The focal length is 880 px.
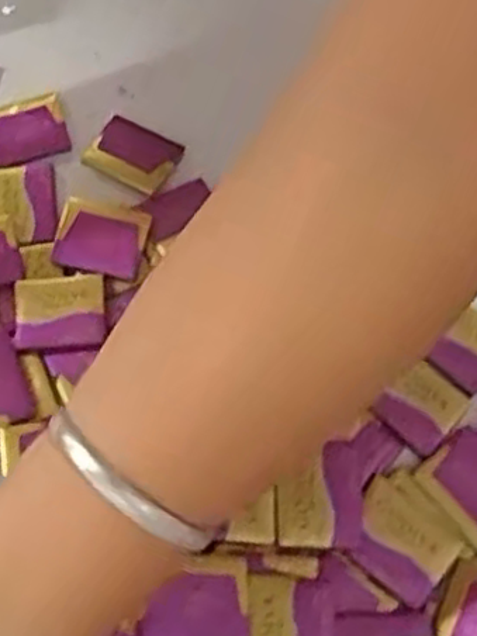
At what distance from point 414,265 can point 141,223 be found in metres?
0.19

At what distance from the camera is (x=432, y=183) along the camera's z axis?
21.4 cm

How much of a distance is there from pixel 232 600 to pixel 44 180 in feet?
0.64

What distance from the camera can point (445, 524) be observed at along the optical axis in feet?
1.19

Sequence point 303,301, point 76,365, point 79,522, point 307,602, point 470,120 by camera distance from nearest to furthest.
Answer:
point 470,120, point 303,301, point 79,522, point 307,602, point 76,365

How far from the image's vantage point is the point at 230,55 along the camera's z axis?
0.43m

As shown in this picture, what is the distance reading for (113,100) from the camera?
0.42m

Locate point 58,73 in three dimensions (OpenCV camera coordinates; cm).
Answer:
(-8.9, -12.1, 42.1)

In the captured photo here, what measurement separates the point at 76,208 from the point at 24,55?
0.09 meters

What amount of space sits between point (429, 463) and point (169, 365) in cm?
16.7

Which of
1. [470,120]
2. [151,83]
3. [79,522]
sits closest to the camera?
[470,120]

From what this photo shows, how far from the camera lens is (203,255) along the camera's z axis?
24.6 cm

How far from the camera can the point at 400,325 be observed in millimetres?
225

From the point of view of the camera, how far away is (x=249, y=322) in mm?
233

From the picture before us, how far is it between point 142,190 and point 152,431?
179mm

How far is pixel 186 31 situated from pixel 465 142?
26.0 cm

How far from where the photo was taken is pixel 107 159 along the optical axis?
1.321 feet

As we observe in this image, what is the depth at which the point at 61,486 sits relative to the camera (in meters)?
0.26

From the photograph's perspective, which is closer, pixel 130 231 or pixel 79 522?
pixel 79 522

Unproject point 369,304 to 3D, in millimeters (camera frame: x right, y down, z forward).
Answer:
(32, -4, 224)

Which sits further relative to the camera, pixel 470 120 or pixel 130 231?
pixel 130 231

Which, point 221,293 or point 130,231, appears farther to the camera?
point 130,231

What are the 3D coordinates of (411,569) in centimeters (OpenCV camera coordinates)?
(6.3, 9.1, 35.3)
